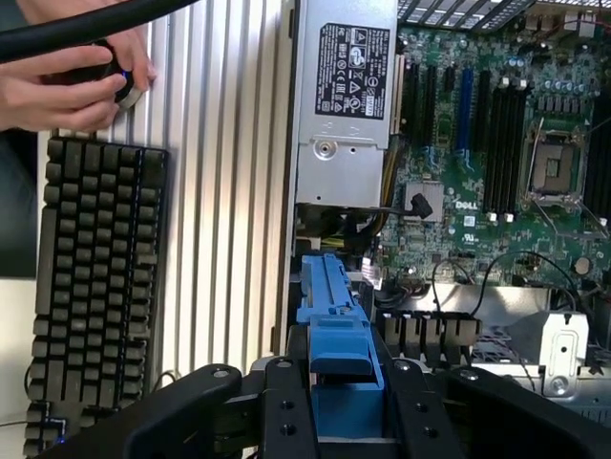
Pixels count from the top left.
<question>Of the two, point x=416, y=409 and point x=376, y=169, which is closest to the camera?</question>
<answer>point x=416, y=409</answer>
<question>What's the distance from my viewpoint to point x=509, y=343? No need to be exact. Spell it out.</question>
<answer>forty-two centimetres</answer>
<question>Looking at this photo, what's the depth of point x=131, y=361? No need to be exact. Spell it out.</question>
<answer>forty-two centimetres</answer>
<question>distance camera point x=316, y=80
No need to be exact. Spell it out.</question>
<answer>twenty-seven centimetres</answer>
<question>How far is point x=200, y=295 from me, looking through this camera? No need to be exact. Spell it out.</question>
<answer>forty-five centimetres</answer>
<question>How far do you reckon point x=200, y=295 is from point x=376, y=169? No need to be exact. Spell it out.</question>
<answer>twenty-seven centimetres</answer>
